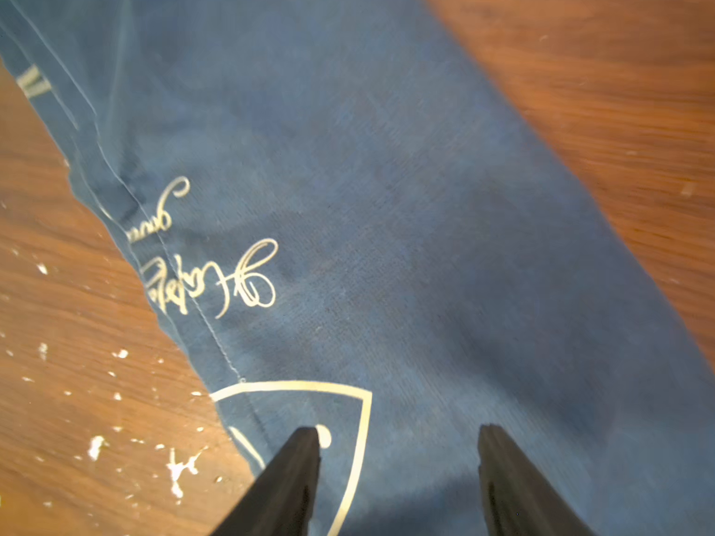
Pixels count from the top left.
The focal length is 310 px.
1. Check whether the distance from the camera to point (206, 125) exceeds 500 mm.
No
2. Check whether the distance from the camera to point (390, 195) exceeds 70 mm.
Yes
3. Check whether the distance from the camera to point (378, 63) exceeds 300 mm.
No
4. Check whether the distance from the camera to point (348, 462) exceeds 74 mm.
Yes
